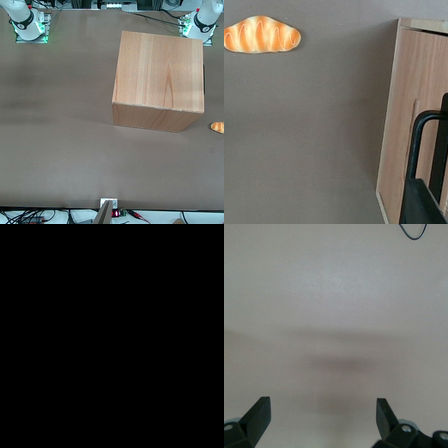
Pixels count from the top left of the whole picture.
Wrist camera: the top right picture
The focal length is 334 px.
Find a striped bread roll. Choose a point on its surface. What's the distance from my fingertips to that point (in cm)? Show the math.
Where the fingertips would meet: at (306, 169), depth ≈ 16.3 cm
Striped bread roll: at (261, 34), depth ≈ 55.4 cm
Ahead = object depth − fingertip depth = 55.4 − 16.3 = 39.1 cm
Right of the fingertips ≈ -10.4 cm
Down from the fingertips ≈ -10.0 cm
Straight-line distance = √(ahead² + right² + down²) = √(39.1² + (-10.4)² + (-10.0)²) = 41.7 cm
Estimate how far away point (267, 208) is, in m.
0.64
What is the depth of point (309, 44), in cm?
59.6
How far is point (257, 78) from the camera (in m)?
0.60
